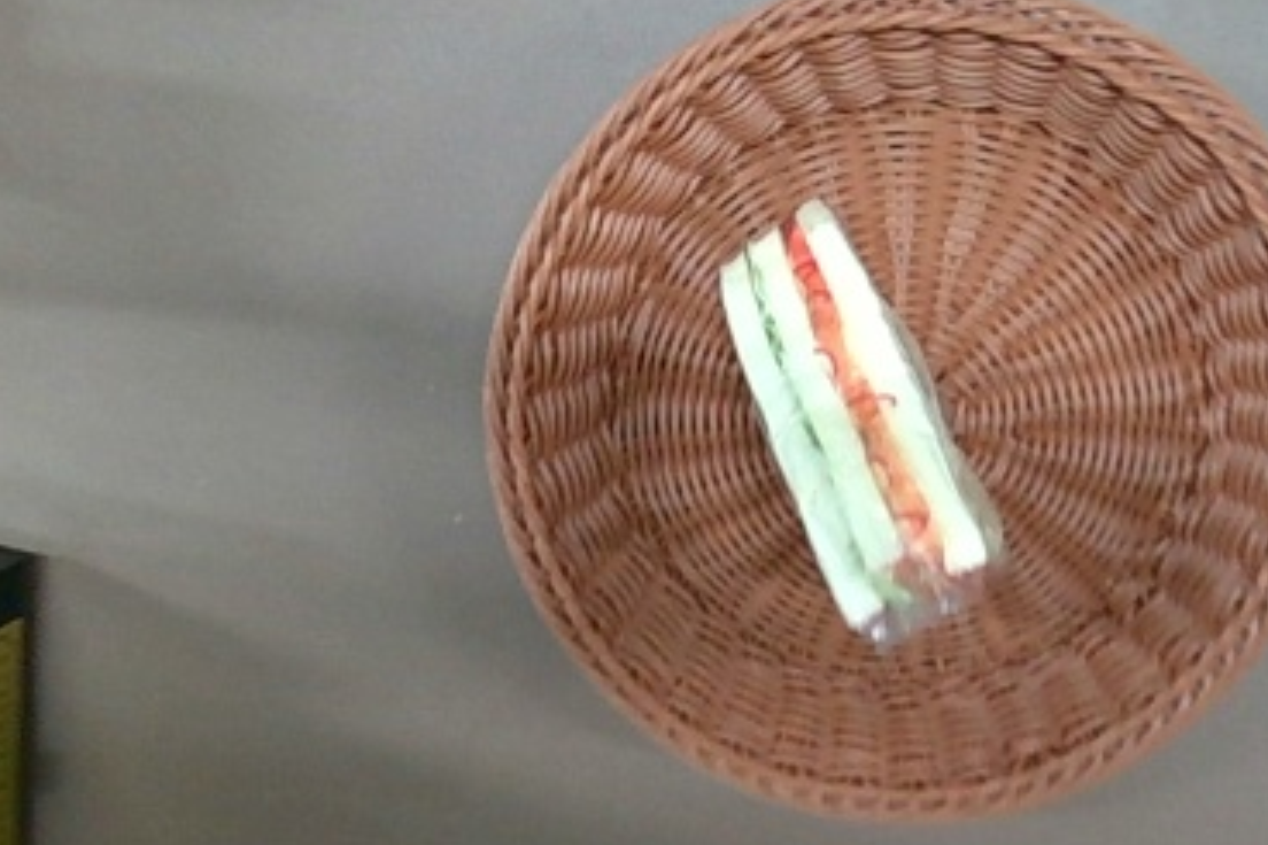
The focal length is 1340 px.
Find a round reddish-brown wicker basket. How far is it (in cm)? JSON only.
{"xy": [590, 519], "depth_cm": 50.6}
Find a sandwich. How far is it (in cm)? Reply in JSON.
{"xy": [859, 422], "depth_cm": 42.1}
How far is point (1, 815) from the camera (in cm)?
55.3
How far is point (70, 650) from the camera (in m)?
0.56
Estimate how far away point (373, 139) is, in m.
0.49
